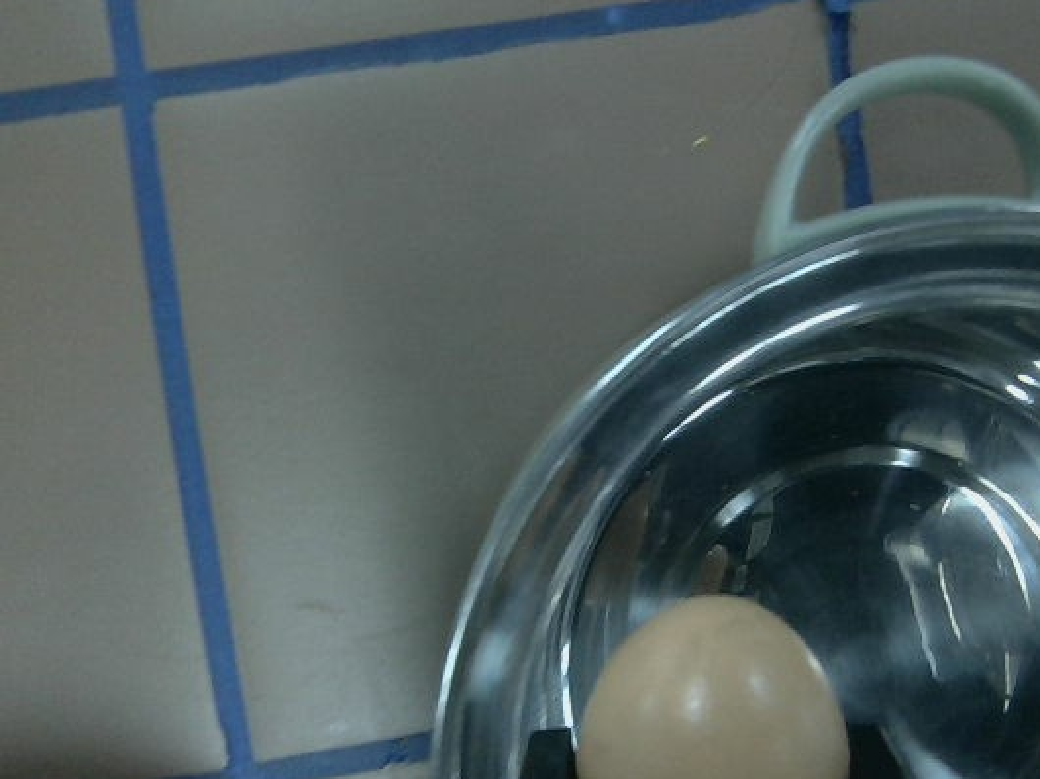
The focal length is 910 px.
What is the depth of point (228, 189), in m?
0.295
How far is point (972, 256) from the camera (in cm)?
18.7
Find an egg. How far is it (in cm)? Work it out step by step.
Position in the image: (713, 750)
Endpoints: (577, 760), (848, 760)
Size in pixels = 848 - 577 = 271 px
Real size ≈ 4.3 cm
Distance from the camera = focal length × real size / size in pixels = 910 × 4.3 / 271 = 14.4 cm
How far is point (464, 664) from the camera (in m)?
0.193
